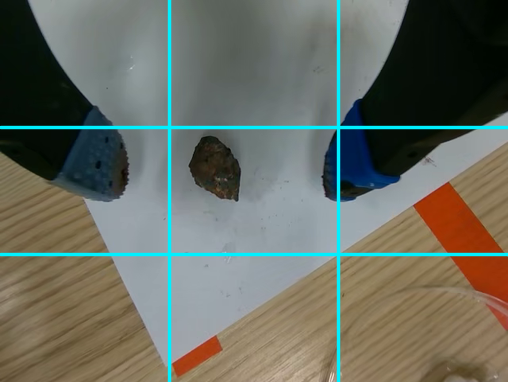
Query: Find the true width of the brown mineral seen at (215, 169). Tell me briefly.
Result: 2.1 cm or so.
